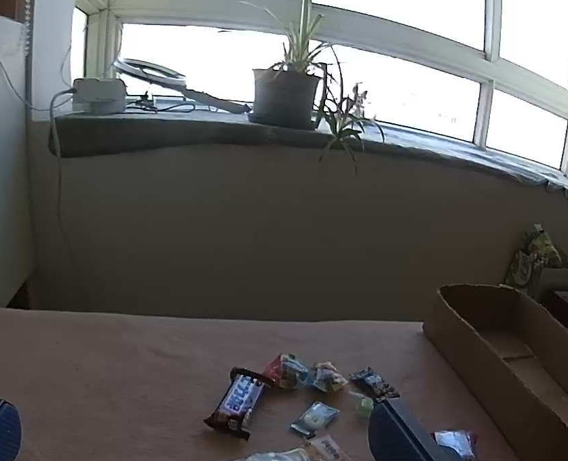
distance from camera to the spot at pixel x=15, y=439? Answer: Estimated at 81 mm.
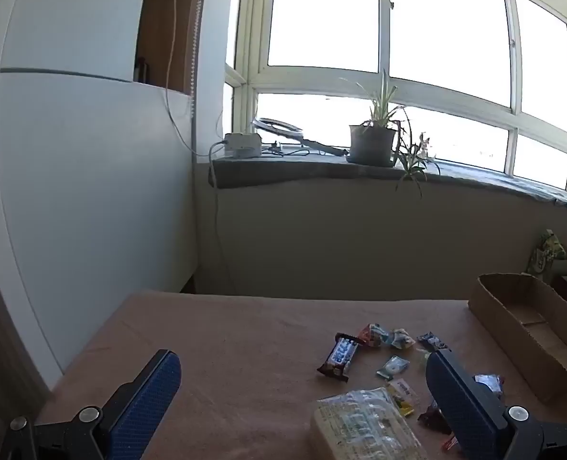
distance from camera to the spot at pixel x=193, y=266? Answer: Estimated at 856 mm.
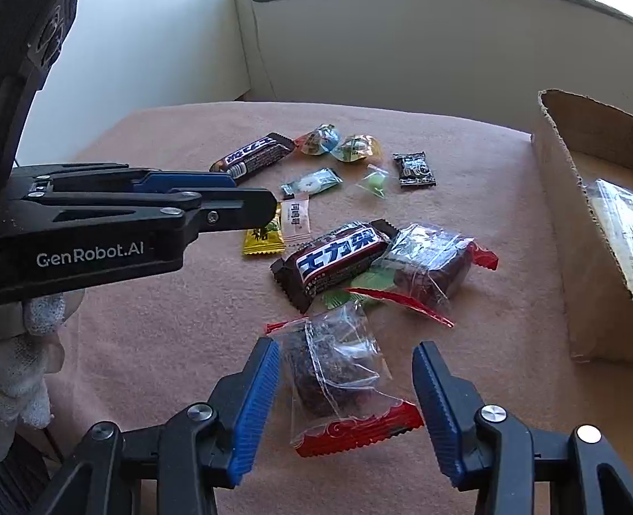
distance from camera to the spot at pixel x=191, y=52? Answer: Estimated at 602 mm.
